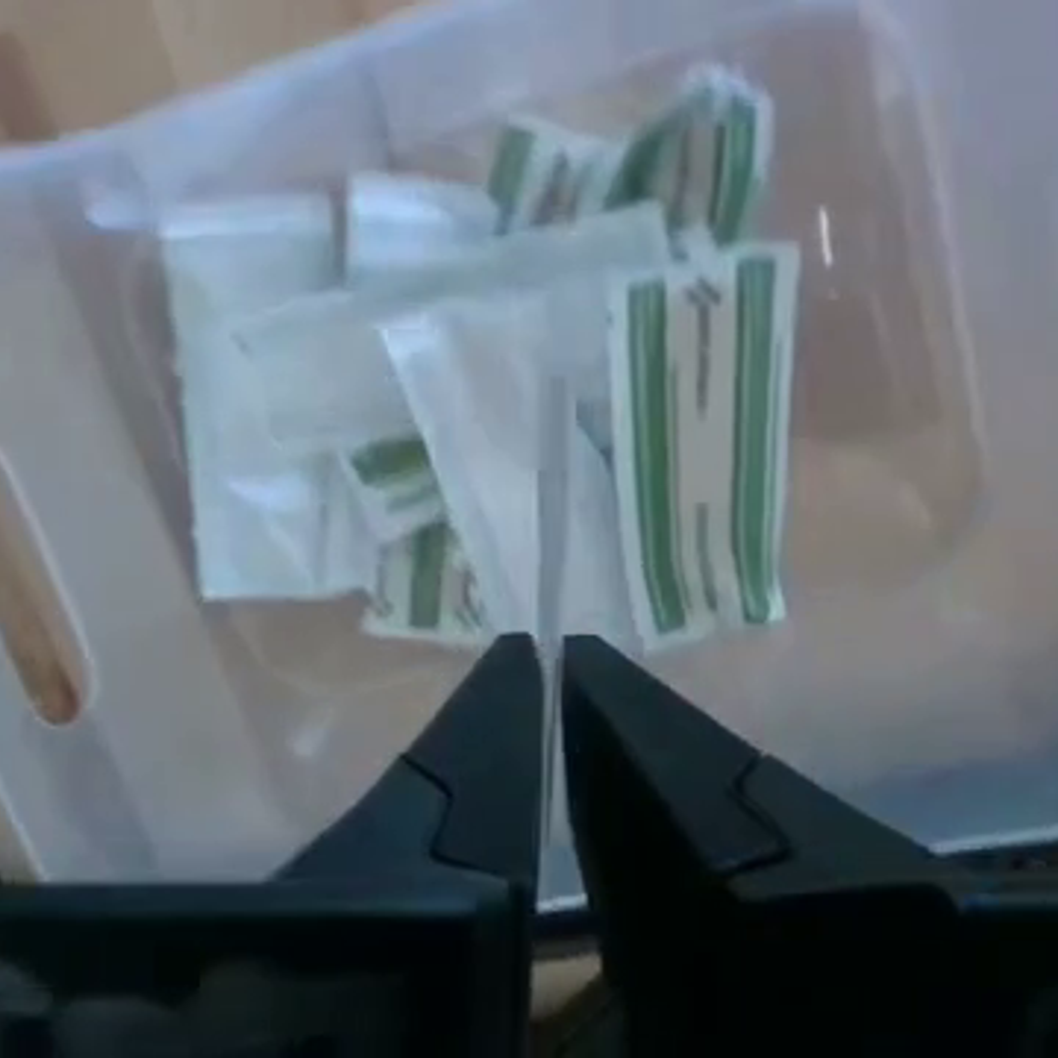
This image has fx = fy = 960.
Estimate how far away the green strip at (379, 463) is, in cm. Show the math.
True size ≈ 1.6 cm
Opposite edges: (353, 471), (424, 451)
Size in pixels = √((424 - 353)² + (471 - 451)²) = 74 px
Depth = focal length × true size / size in pixels = 960 × 1.6 / 74 = 20.8 cm
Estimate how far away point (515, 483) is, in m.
0.20
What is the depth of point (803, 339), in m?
0.20
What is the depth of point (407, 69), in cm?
19.6
